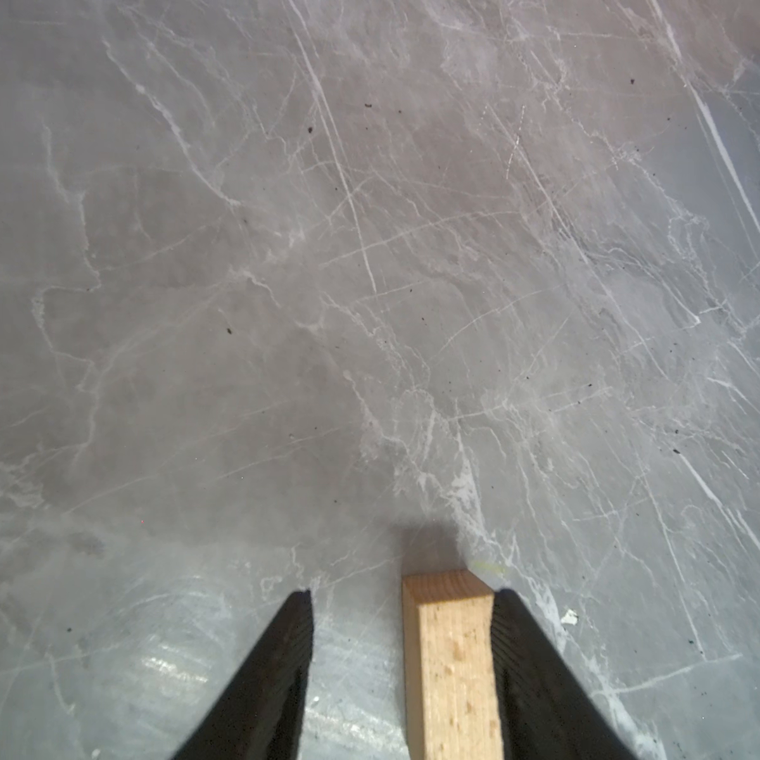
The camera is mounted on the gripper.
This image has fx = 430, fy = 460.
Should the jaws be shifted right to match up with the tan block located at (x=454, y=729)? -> yes
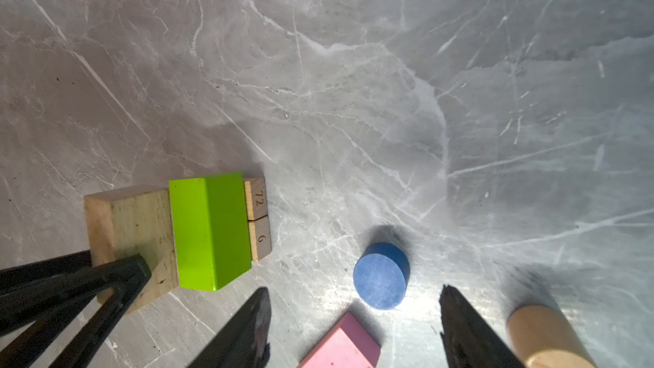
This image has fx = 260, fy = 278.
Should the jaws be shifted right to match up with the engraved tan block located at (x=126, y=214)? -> no
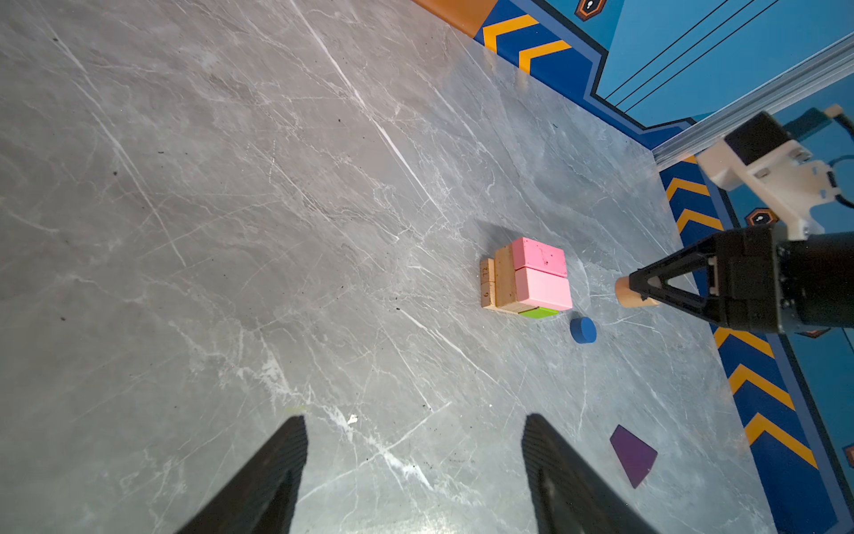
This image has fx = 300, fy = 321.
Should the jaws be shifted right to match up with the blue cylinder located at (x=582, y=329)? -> yes
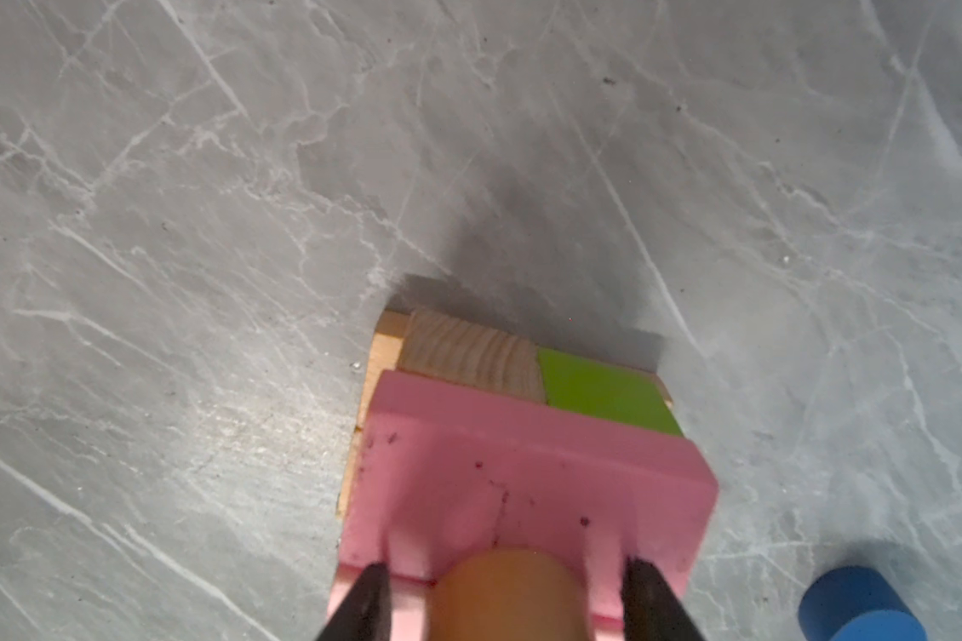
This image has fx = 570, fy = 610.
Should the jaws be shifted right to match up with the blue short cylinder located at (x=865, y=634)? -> yes
